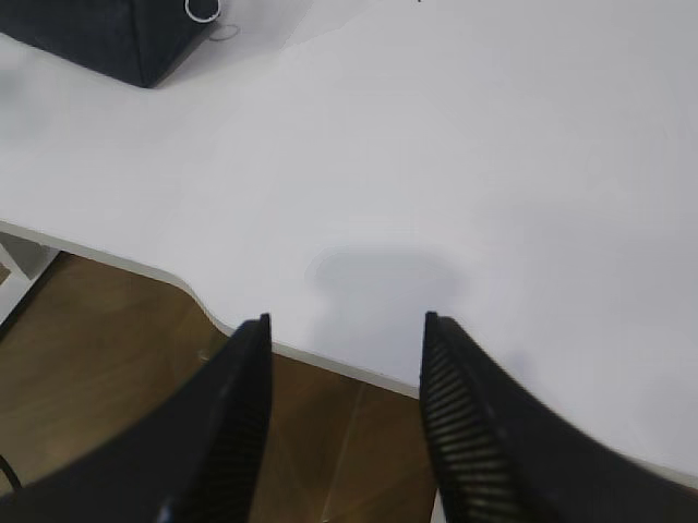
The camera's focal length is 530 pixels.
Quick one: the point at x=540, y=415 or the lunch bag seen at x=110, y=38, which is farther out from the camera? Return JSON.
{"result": "lunch bag seen at x=110, y=38"}
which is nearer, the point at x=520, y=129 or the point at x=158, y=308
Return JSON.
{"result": "point at x=520, y=129"}
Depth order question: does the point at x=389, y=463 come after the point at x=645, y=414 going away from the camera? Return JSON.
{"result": true}
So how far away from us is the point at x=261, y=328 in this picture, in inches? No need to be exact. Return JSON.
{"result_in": 4}
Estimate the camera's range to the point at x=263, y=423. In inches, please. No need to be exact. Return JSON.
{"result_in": 4}
